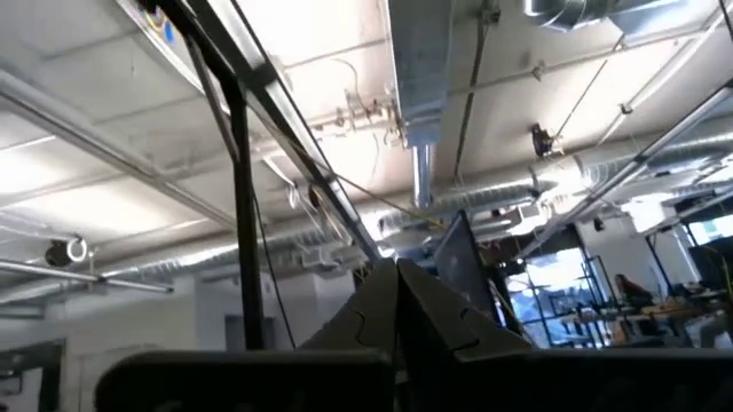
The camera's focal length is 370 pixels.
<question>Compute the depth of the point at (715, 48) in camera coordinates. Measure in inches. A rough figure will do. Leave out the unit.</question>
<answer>124</answer>
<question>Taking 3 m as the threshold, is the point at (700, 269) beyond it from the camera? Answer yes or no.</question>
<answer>Yes</answer>
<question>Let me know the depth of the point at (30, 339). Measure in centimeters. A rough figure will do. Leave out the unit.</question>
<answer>471</answer>
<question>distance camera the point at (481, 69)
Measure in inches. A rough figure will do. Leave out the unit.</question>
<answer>119</answer>
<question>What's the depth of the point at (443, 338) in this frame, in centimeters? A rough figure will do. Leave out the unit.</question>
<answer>6</answer>
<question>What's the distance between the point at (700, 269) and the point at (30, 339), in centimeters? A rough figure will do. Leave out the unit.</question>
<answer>830</answer>
